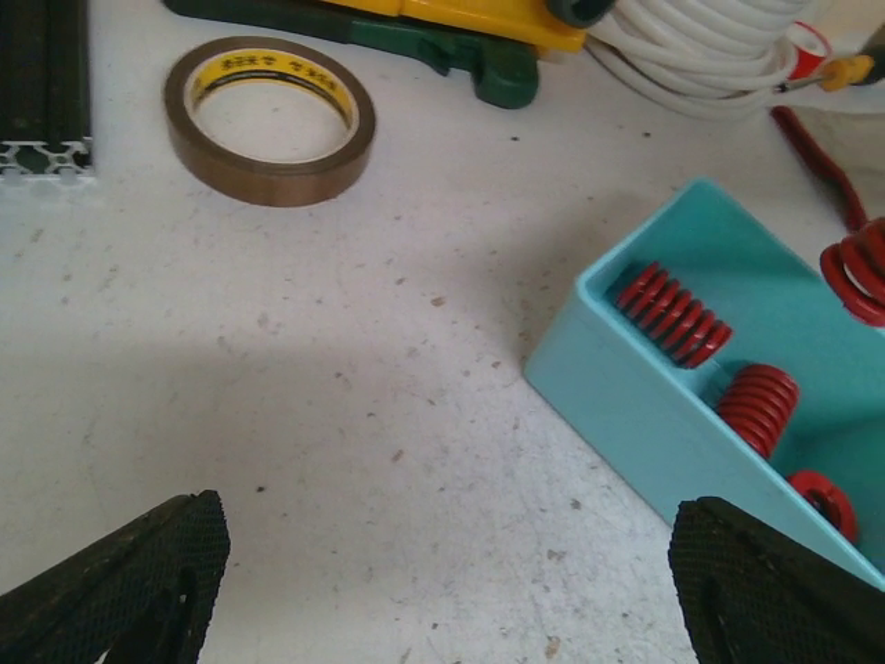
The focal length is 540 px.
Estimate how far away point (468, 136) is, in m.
0.318
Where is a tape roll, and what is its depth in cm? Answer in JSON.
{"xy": [231, 61], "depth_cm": 27.3}
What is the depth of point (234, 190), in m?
0.246
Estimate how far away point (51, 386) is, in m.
0.192
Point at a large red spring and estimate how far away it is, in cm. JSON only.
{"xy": [827, 498], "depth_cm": 19.7}
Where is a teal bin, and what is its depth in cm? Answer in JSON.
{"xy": [643, 408], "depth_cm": 19.8}
